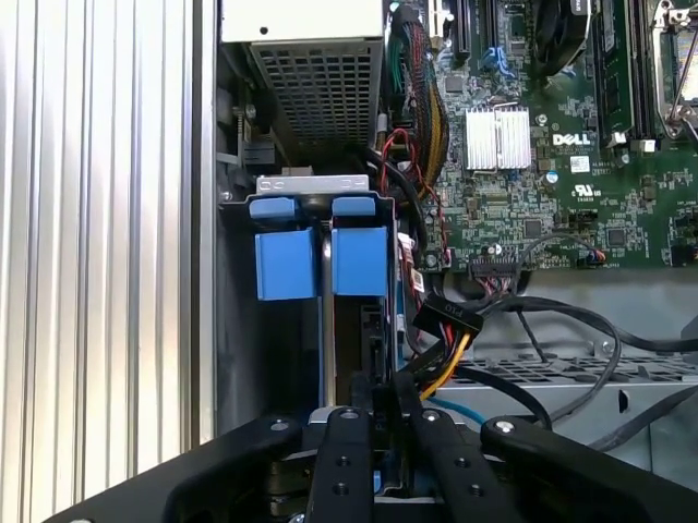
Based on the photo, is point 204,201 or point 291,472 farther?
point 204,201

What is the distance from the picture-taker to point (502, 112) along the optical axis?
0.303 metres

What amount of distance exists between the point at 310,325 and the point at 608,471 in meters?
0.234

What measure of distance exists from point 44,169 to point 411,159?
29.2 cm

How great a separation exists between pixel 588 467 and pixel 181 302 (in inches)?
11.82

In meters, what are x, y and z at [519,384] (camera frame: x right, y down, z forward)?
(0.089, 0.062, 0.225)

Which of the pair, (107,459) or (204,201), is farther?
(107,459)

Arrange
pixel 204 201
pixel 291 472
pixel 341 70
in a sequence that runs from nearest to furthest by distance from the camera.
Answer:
1. pixel 291 472
2. pixel 204 201
3. pixel 341 70

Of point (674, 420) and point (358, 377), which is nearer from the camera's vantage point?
point (358, 377)

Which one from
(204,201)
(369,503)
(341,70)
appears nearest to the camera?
(369,503)

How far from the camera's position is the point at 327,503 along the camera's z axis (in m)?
0.077

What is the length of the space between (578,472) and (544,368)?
19.1cm

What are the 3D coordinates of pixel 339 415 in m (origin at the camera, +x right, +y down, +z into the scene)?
(-0.003, 0.041, 0.119)

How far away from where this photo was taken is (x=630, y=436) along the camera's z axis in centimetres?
20.7

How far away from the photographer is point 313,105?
0.221 metres

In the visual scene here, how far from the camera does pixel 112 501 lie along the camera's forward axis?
8.1 centimetres

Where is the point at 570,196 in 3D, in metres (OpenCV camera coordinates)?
(0.156, -0.050, 0.303)

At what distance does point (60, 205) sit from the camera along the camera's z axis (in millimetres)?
336

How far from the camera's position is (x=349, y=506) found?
77 millimetres

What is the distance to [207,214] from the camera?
0.514ft

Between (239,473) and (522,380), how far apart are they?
0.590 feet

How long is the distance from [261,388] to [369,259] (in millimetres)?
110

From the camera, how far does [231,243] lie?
0.567 feet
